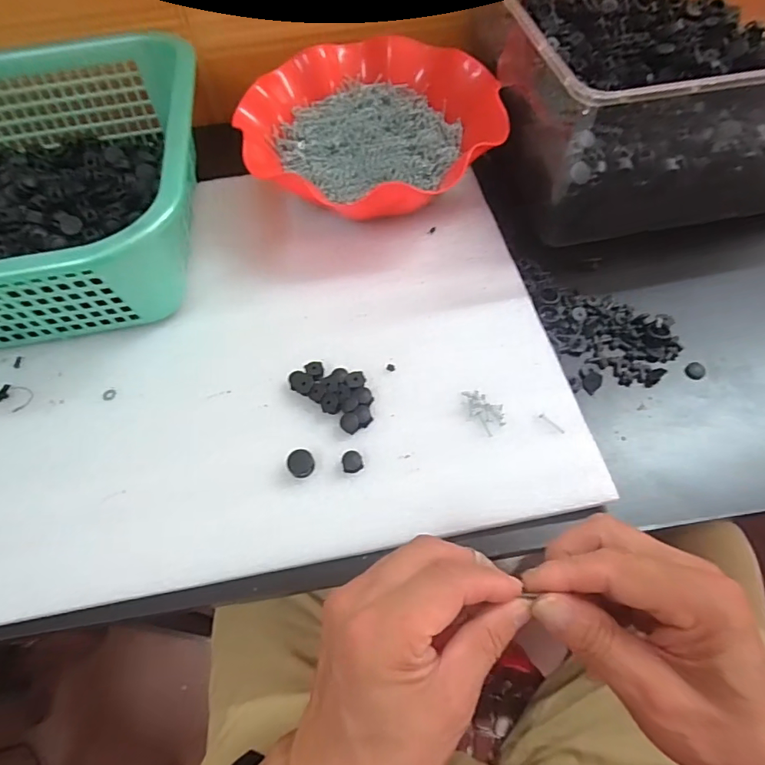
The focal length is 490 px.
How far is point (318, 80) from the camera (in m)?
0.414
